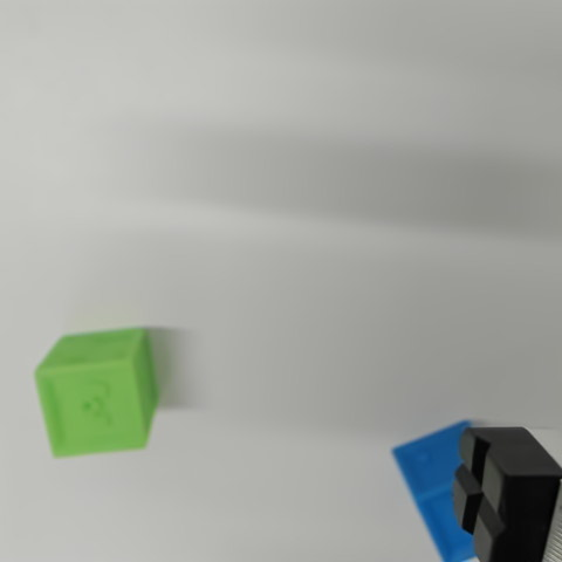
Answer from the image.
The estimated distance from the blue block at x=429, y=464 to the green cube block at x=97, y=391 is 20.6 cm.
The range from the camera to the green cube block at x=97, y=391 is 32.7 cm.
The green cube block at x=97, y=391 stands 5.5 cm high.
